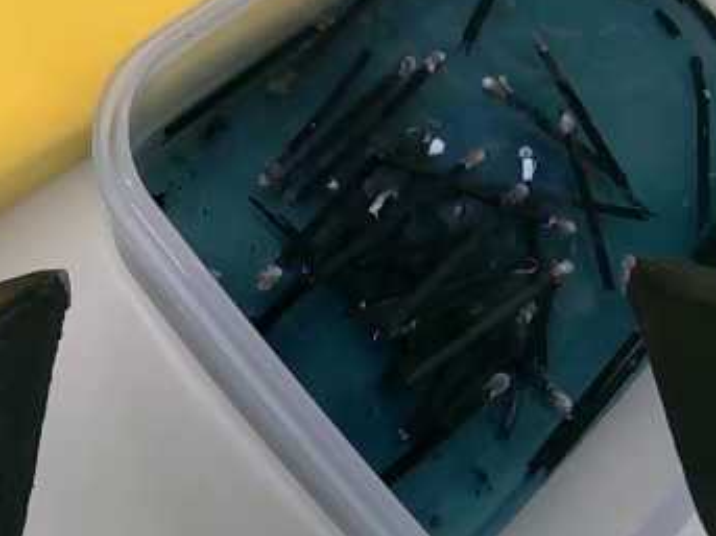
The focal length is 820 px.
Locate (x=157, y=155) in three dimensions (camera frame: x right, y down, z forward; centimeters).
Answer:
(-5.2, -2.9, 20.8)

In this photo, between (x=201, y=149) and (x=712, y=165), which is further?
(x=712, y=165)

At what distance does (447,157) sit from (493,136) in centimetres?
1.9

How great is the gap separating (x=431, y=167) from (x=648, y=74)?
0.093 metres

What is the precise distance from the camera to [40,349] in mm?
90

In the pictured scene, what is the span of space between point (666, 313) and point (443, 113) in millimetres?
148

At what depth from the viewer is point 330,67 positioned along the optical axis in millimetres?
221

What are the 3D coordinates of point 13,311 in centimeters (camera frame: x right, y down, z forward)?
(-3.5, 0.5, 8.2)

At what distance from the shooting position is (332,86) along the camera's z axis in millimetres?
222

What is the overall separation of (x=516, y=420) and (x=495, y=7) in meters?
0.122

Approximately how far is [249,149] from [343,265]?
0.129 feet

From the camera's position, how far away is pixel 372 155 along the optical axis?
0.220 metres

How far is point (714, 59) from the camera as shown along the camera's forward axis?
0.283m

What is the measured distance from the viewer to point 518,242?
0.784ft

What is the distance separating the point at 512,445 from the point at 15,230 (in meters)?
0.139

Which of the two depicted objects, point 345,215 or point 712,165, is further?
point 712,165

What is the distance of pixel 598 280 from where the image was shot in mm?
249

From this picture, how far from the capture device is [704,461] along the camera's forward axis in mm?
90

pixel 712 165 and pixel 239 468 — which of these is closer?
pixel 239 468

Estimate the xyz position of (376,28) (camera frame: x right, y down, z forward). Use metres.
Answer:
(0.005, -0.067, 0.228)

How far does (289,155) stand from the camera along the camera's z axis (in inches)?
8.20
